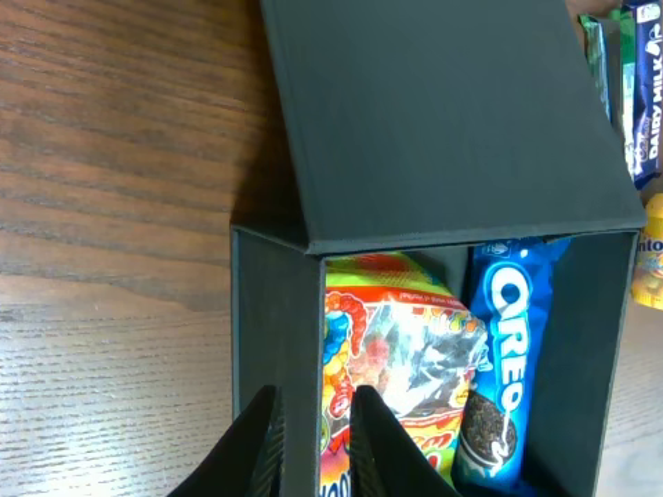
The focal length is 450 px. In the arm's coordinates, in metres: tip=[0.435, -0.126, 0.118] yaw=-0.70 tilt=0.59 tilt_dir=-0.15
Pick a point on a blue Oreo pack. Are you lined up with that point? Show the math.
Blue Oreo pack: pixel (511, 269)
Going straight down, the gripper lands at: (173, 283)
Error right in the picture ~ 0.184 m
Error up in the picture ~ -0.003 m
Picture right, in the arm's axes = (cos(yaw), sin(yaw)) = (cos(-0.70), sin(-0.70)) = (0.765, -0.644)
Picture up, in the arm's axes = (-sin(yaw), cos(yaw)) = (0.644, 0.765)
Move = error right * picture right + error up * picture up = 0.184 * (0.765, -0.644) + (-0.003) * (0.644, 0.765) = (0.139, -0.121) m
Target = tip + move = (0.435, -0.126) + (0.139, -0.121) = (0.574, -0.247) m
Length of the move = sqrt(0.139**2 + (-0.121)**2) = 0.184 m
Lined up (within 0.02 m)? 0.184 >= 0.02, so no
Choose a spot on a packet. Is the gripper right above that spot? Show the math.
Packet: pixel (404, 336)
Going straight down, the gripper lands at: (173, 283)
Error right in the picture ~ 0.105 m
Error up in the picture ~ -0.031 m
Picture right, in the arm's axes = (cos(yaw), sin(yaw)) = (cos(-0.70), sin(-0.70)) = (0.765, -0.644)
Picture up, in the arm's axes = (-sin(yaw), cos(yaw)) = (0.644, 0.765)
Move = error right * picture right + error up * picture up = 0.105 * (0.765, -0.644) + (-0.031) * (0.644, 0.765) = (0.060, -0.091) m
Target = tip + move = (0.435, -0.126) + (0.060, -0.091) = (0.495, -0.217) m
Length of the move = sqrt(0.060**2 + (-0.091)**2) = 0.109 m
Lined up (within 0.02 m)? 0.109 >= 0.02, so no
